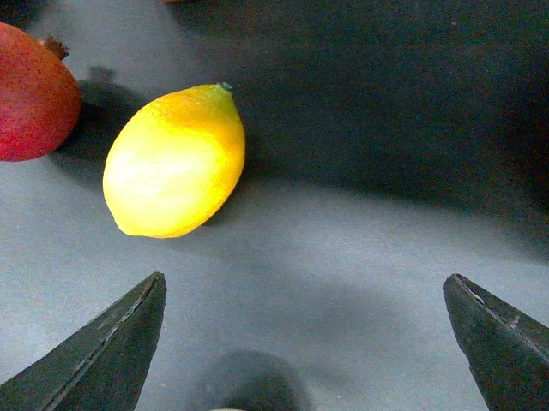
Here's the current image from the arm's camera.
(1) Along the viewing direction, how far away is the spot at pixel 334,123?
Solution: The depth is 19.7 centimetres.
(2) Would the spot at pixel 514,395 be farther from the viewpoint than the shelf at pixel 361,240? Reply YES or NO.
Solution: NO.
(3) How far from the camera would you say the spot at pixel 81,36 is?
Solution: Maybe 24.2 centimetres.
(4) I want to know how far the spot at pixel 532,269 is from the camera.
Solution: About 16.8 centimetres from the camera.
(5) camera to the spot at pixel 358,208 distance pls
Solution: That's 18.9 centimetres.
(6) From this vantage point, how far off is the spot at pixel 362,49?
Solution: I'd estimate 20.1 centimetres.
